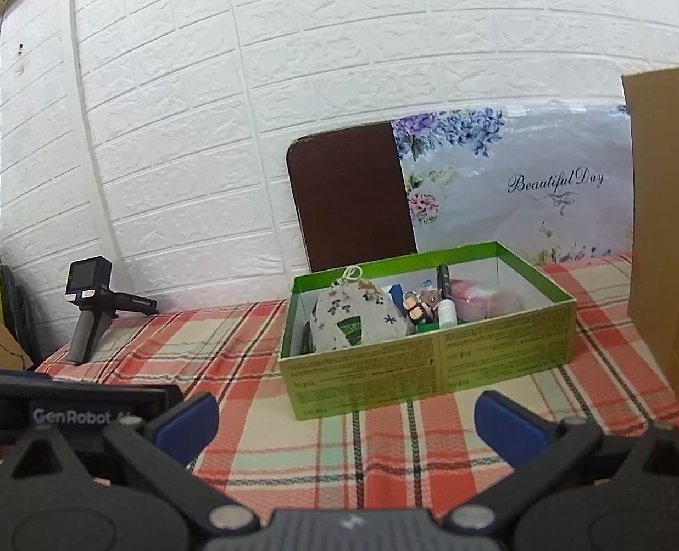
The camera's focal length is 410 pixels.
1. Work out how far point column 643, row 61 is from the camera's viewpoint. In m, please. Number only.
0.473
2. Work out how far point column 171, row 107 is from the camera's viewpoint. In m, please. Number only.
0.596
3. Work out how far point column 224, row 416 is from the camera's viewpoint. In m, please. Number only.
0.382
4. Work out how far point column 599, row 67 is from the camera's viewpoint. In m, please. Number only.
0.494
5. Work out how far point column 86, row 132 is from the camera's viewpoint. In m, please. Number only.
0.618
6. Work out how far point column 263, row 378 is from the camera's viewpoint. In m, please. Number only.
0.433
